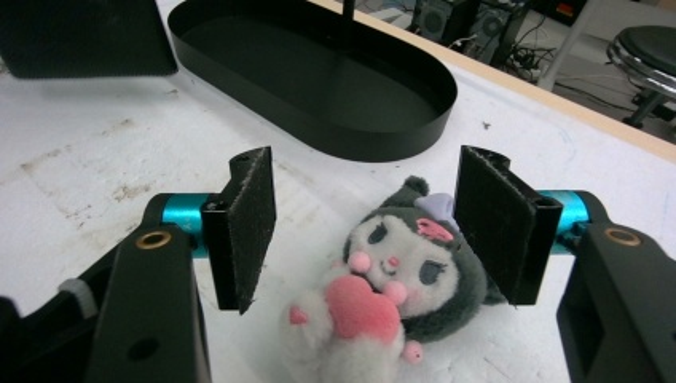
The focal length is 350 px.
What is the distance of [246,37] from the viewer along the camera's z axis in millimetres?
377

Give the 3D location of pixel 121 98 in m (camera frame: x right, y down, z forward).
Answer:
(-0.181, -0.078, 0.289)

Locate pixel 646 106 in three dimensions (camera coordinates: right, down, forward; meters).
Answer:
(0.800, -0.220, 0.891)

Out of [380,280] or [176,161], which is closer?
[380,280]

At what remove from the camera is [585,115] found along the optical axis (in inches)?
13.90

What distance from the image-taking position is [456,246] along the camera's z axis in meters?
0.155

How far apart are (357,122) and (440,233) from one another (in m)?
0.156

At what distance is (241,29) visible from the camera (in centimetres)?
38.8

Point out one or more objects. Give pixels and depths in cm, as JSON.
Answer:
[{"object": "tray", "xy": [319, 72], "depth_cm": 34.1}]

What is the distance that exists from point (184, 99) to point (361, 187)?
0.173 metres

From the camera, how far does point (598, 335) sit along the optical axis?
6.8cm

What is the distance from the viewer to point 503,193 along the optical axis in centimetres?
8.7

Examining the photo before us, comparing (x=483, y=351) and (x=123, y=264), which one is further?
(x=483, y=351)

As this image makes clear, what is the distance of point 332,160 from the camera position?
261mm

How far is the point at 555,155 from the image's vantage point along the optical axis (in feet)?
0.947

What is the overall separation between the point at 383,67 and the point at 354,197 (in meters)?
0.176

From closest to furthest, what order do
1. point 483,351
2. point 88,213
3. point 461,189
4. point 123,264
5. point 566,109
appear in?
point 123,264
point 461,189
point 483,351
point 88,213
point 566,109

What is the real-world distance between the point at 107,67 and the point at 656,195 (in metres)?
0.435
